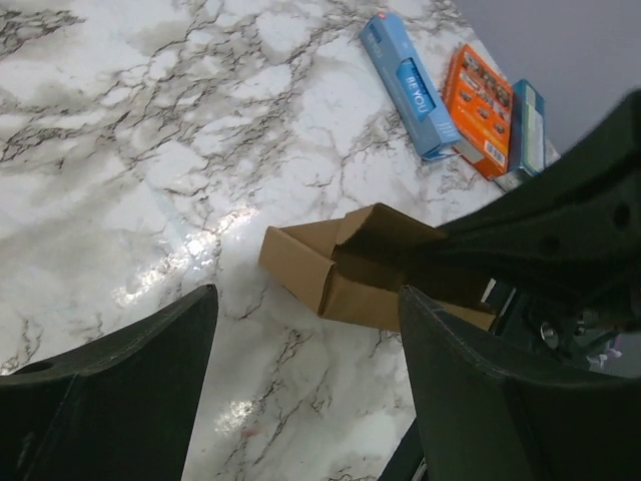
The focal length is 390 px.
If you stretched a string from the point at x=623, y=45 straight to the point at x=156, y=291, how long would it be? In centimetres, please. Roughly is fine. Digits only. 68
By how much does the camera's distance to the point at x=69, y=283 exceed its distance to the point at x=73, y=438? In centimetres, please. Roughly is fine. Digits only. 15
Need depth of the point at x=405, y=187 from the camera. In centimetres, please. Roughly is fine. Digits only. 39
I want the one farther from the camera, the point at x=156, y=291 or the point at x=623, y=45. point at x=623, y=45
